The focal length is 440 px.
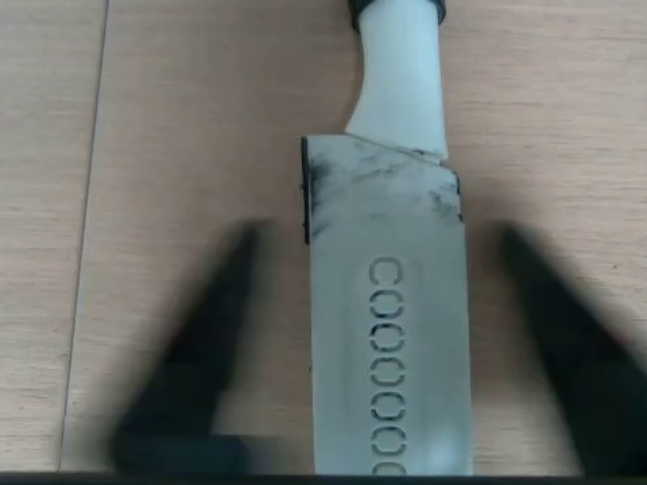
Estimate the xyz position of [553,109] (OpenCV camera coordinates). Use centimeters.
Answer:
(8.1, -4.7, 14.9)

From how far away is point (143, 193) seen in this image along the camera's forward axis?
0.502 ft

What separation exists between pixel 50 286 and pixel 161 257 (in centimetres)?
3.7

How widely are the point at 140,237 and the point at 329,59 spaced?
9.0cm

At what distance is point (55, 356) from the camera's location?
0.477 ft

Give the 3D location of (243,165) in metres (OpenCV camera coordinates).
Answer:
(-0.027, -0.027, 0.153)

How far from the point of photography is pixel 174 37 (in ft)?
0.532

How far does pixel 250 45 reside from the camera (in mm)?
160

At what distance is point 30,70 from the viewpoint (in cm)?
16.3

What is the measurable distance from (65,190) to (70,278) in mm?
30

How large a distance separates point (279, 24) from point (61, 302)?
0.122 metres

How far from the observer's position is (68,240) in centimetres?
15.2

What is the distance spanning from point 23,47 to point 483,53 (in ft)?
0.547

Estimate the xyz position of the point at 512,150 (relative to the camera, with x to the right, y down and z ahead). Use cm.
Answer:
(6.5, -3.2, 14.8)

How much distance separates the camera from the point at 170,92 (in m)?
0.159

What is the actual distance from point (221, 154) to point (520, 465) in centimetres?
14.0

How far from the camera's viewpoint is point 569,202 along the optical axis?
0.471 feet

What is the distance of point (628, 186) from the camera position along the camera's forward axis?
0.471ft
